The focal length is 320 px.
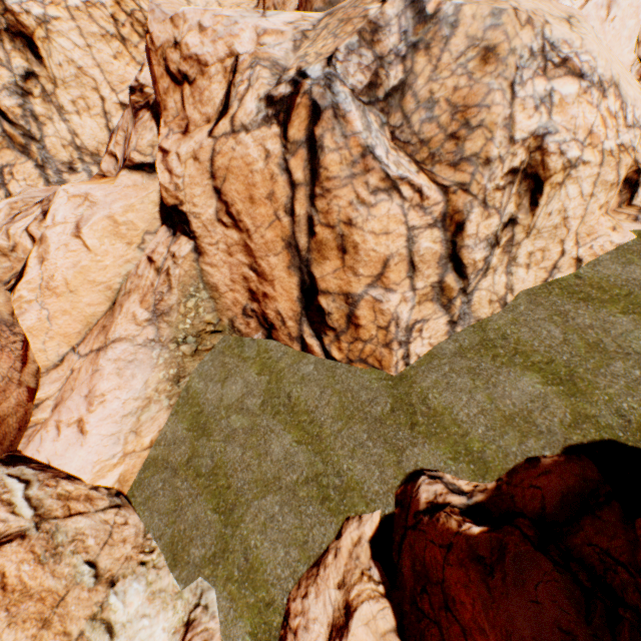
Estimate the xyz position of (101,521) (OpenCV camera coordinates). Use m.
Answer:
(-6.28, 5.76, 9.20)

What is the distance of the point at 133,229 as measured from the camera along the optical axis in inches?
520

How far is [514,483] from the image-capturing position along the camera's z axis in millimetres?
7172

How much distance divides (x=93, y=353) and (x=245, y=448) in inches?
274

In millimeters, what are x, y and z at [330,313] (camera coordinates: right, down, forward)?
(300, -206, 10117)

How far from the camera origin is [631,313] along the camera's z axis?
856cm

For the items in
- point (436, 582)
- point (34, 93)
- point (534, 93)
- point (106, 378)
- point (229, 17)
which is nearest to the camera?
point (436, 582)

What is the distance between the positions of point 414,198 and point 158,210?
35.2 ft

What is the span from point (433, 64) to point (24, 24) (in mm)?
22648

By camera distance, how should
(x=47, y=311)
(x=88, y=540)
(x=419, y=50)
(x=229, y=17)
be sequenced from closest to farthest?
(x=419, y=50) < (x=88, y=540) < (x=229, y=17) < (x=47, y=311)

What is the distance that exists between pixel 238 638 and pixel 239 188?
11532 millimetres

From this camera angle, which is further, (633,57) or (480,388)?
(633,57)

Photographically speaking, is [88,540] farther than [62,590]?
Yes

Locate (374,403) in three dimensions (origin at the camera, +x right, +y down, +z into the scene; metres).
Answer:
(1.59, 2.45, 9.50)

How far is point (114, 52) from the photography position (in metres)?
18.6

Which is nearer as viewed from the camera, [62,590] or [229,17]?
[62,590]

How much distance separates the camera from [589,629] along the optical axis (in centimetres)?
510

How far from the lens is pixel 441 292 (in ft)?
30.4

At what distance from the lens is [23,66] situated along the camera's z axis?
17.8m

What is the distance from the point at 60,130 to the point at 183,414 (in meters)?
20.0

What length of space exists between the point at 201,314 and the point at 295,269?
4553 millimetres

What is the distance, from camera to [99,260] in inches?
505

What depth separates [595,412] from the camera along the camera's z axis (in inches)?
297
